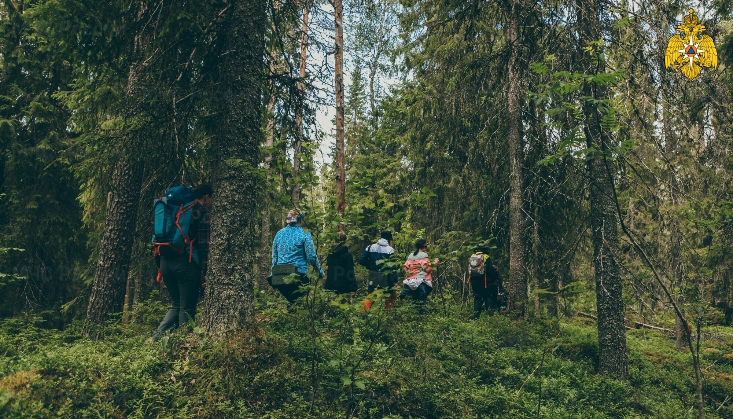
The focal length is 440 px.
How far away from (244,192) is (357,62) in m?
12.0

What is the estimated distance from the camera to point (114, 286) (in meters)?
6.81

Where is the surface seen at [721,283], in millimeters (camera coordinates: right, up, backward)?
(9257, -1931, -11531)

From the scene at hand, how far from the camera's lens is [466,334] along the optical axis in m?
7.54

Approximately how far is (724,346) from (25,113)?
19.3 m

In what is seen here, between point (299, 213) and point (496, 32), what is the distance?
9.36 m

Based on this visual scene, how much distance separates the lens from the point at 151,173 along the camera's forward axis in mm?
7219

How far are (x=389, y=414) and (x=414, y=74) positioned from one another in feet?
42.0

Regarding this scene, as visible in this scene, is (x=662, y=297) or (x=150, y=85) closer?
(x=150, y=85)

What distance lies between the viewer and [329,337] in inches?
225

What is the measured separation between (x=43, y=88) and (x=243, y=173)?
10925mm

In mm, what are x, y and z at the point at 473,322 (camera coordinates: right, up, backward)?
(2131, -2244, -8789)

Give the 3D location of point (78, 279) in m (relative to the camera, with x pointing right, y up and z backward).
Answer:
(-8.81, -2.13, -13.51)

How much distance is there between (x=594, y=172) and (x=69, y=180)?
43.3ft

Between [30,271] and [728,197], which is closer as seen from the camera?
[728,197]

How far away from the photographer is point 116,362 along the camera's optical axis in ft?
14.4

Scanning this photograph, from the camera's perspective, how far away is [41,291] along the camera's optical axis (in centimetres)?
1224

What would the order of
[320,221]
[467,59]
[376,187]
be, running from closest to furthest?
1. [320,221]
2. [467,59]
3. [376,187]

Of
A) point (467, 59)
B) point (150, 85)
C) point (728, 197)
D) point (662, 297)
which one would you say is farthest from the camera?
point (662, 297)

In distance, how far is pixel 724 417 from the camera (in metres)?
6.86

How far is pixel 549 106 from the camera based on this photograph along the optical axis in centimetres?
946

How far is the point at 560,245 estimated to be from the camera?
35.3ft

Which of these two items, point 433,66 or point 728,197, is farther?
point 433,66
